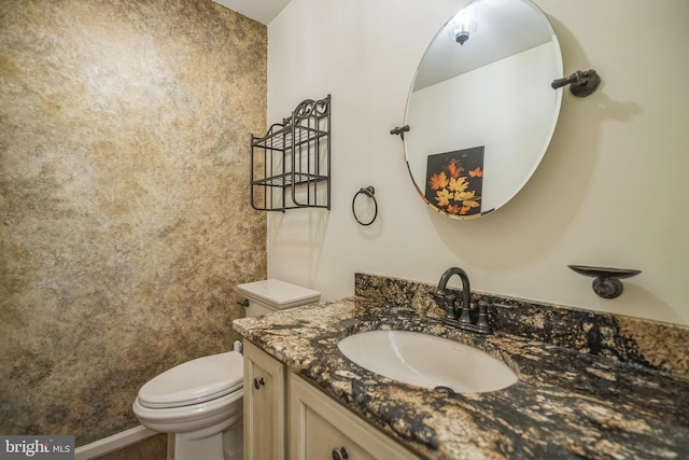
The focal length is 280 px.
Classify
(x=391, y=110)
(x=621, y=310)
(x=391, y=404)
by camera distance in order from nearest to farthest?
(x=391, y=404) < (x=621, y=310) < (x=391, y=110)

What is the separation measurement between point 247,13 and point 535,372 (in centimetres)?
244

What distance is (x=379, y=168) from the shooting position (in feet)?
4.12

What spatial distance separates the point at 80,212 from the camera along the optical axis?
1425 millimetres

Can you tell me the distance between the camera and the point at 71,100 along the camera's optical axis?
1.40m

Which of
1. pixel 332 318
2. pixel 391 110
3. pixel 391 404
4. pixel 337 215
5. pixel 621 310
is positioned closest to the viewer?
pixel 391 404

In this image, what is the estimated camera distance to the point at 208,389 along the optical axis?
1234mm

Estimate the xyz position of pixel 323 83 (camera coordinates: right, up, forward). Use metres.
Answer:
(-0.11, 0.80, 1.55)

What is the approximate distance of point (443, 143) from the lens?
1012 mm

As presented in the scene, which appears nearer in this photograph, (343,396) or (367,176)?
(343,396)

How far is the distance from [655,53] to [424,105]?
23.1 inches

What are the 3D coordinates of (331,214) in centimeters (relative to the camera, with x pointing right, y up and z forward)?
(-7, 8, 151)

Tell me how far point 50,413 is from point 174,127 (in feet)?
5.16

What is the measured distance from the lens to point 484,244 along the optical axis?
93cm

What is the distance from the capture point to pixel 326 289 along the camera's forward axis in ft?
4.99

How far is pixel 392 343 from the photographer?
3.04ft

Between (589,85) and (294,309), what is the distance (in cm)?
112

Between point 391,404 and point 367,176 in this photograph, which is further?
point 367,176

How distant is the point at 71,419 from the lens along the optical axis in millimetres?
1411

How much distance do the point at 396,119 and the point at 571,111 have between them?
0.59 meters

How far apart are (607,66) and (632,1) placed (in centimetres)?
14

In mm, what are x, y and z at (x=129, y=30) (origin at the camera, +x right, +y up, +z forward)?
(-1169, 1084, 1549)

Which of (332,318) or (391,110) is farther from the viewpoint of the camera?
(391,110)
